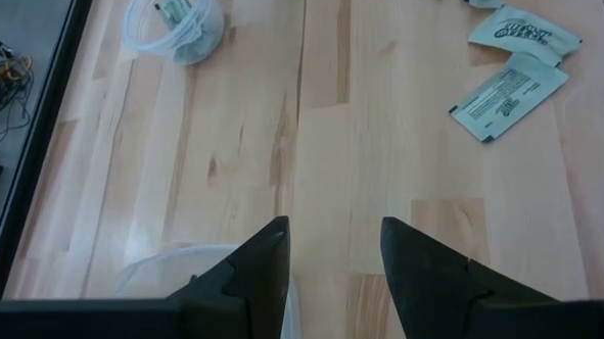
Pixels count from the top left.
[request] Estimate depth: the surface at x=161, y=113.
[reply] 0.351 m.
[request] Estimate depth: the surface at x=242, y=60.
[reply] 0.323 m.
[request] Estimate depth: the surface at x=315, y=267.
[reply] 0.231 m.
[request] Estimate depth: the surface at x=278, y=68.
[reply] 0.301 m.
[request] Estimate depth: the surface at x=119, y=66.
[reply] 0.412 m.
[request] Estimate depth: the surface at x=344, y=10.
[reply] 0.289 m.
